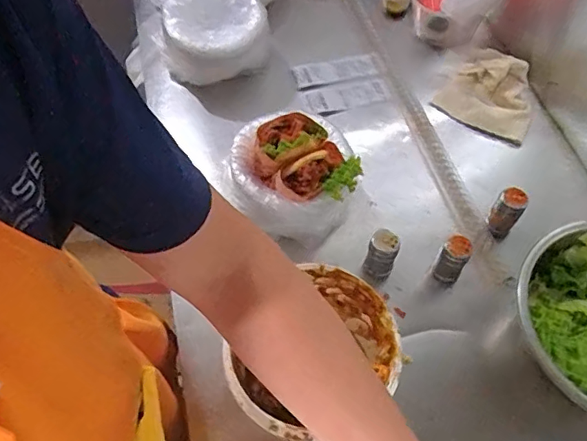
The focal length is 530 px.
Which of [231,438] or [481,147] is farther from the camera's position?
[481,147]

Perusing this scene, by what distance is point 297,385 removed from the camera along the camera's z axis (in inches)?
15.35

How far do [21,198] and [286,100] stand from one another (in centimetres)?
78.0

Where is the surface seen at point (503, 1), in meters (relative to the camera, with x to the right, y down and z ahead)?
(0.421, -0.440, 1.056)

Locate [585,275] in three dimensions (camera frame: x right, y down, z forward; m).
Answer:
(0.397, 0.074, 0.715)

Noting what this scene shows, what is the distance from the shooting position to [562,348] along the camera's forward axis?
66.7 centimetres

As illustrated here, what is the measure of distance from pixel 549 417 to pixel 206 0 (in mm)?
856

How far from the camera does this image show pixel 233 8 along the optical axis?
3.078ft

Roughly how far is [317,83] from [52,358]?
781mm

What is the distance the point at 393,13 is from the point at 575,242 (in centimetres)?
60.1

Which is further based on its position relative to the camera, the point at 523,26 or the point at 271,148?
the point at 523,26

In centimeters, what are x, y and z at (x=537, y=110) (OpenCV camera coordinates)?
(43.0, -19.3, 92.7)

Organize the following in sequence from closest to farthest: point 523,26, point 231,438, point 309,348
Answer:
point 309,348
point 231,438
point 523,26

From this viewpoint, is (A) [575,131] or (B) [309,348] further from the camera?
(A) [575,131]

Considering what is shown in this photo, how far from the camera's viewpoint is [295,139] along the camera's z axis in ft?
2.41

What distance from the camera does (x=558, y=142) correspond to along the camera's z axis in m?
0.88

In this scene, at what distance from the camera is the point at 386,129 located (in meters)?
0.94

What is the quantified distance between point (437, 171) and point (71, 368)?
0.69 m

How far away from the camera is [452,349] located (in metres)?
0.74

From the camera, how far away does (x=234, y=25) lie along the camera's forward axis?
3.008ft

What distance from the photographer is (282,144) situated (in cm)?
72.6

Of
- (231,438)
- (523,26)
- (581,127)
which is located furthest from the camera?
(523,26)

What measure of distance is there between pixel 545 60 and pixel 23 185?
40.90 inches
